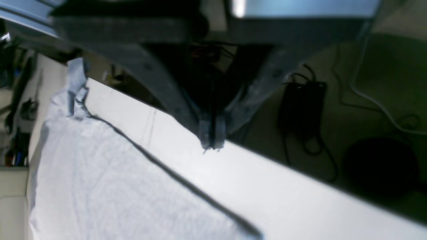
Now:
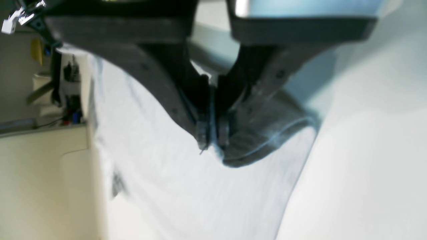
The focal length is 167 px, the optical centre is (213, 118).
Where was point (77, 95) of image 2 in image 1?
[28, 133]
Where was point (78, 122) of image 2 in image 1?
[21, 164]
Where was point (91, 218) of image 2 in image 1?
out of view
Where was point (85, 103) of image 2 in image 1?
[33, 143]
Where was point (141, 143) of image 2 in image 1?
[77, 222]
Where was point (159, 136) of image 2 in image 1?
[97, 224]
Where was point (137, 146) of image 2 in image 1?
[72, 223]
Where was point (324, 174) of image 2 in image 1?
out of view
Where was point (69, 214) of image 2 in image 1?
out of view
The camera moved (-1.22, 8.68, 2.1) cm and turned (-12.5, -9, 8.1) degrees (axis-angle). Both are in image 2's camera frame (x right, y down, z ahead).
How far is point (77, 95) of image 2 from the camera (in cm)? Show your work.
Same point in image 1: (28, 133)
Lens distortion: too large to triangulate
Estimated depth ≈ 76.8 cm
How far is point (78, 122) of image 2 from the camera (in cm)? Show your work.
Same point in image 1: (21, 164)
Lens distortion: too large to triangulate
Estimated depth ≈ 79.6 cm
